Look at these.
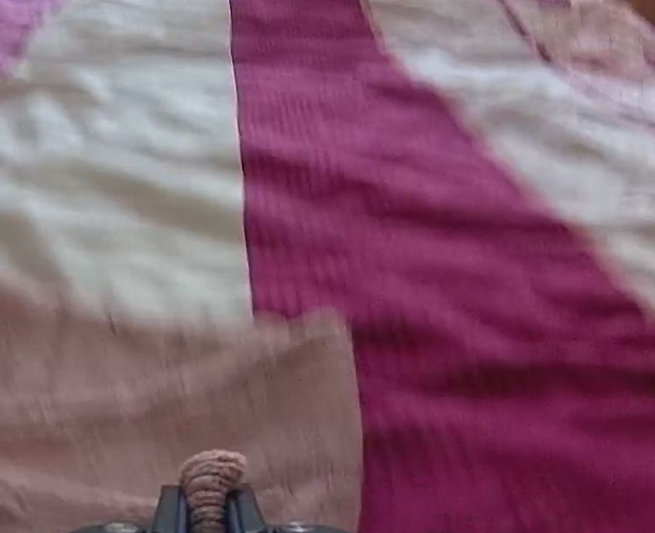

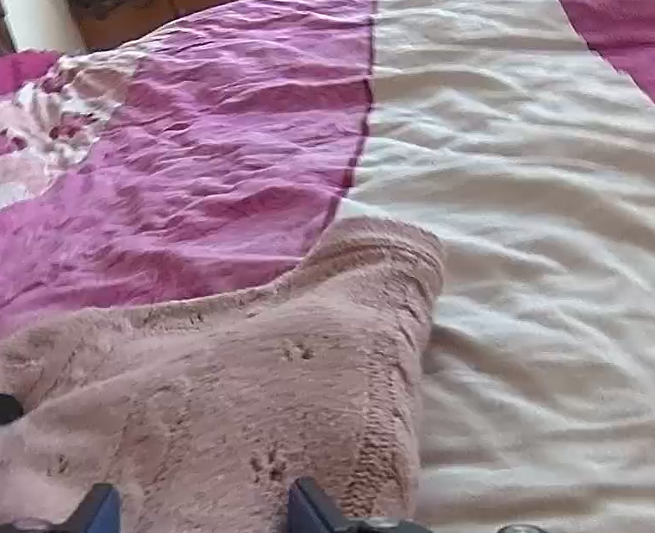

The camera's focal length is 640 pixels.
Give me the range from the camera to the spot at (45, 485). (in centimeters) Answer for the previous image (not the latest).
16.8 cm
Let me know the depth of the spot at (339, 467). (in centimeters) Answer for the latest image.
14.8 cm
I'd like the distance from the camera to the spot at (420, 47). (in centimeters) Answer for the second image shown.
82.5 cm
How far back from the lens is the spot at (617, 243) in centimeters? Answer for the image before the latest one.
32.6 cm
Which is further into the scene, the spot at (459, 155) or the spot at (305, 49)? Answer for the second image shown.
The spot at (305, 49)
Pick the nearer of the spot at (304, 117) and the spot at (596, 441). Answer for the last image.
The spot at (596, 441)
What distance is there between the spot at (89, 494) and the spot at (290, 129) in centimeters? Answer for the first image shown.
35.8 cm
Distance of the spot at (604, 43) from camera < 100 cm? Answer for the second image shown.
Yep
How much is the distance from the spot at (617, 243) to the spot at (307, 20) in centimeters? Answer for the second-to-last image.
59.4 cm
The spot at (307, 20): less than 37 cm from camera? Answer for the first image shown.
Nope
